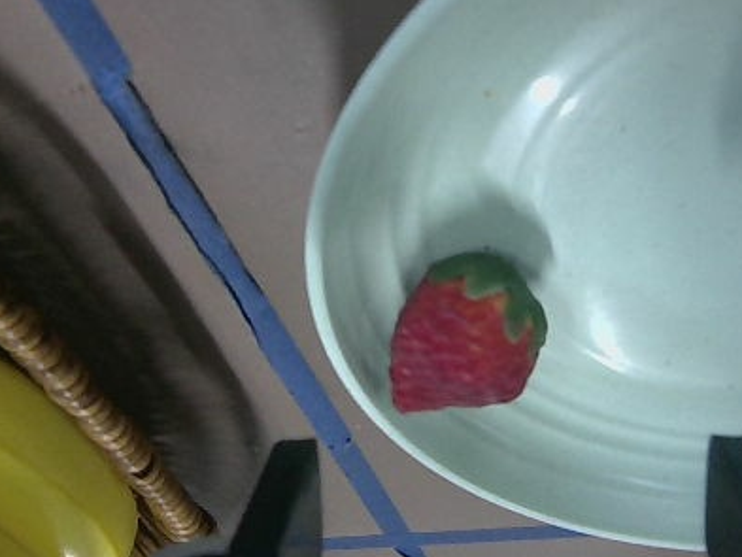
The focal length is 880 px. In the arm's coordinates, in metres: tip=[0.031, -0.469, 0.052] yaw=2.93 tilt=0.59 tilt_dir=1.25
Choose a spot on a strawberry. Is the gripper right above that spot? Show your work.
Strawberry: pixel (467, 340)
Spot straight below the gripper: (518, 318)
Error right in the image ≈ -0.011 m
Error up in the image ≈ -0.002 m
Image right, in the arm's axes = (cos(yaw), sin(yaw)) = (cos(2.93), sin(2.93)) = (-0.978, 0.210)
Image up, in the arm's axes = (-sin(yaw), cos(yaw)) = (-0.210, -0.978)
Move = error right × image right + error up × image up = -0.011 × (-0.978, 0.210) + (-0.002) × (-0.210, -0.978) = (0.011, 0.000) m
New position = tip + move = (0.031, -0.469) + (0.011, 0.000) = (0.042, -0.469) m
Length of the move = √(0.011² + 0.000²) = 0.011 m
Lined up (within 0.02 m)? 0.011 < 0.02, so yes
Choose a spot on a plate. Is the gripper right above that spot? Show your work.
Plate: pixel (727, 87)
Spot straight below the gripper: (518, 318)
Error right in the image ≈ 0.034 m
Error up in the image ≈ 0.052 m
Image right, in the arm's axes = (cos(yaw), sin(yaw)) = (cos(2.93), sin(2.93)) = (-0.978, 0.210)
Image up, in the arm's axes = (-sin(yaw), cos(yaw)) = (-0.210, -0.978)
Move = error right × image right + error up × image up = 0.034 × (-0.978, 0.210) + 0.052 × (-0.210, -0.978) = (-0.044, -0.044) m
New position = tip + move = (0.031, -0.469) + (-0.044, -0.044) = (-0.013, -0.513) m
Length of the move = √((-0.044)² + (-0.044)²) = 0.062 m
Lined up (within 0.02 m)? 0.062 ≥ 0.02, so no
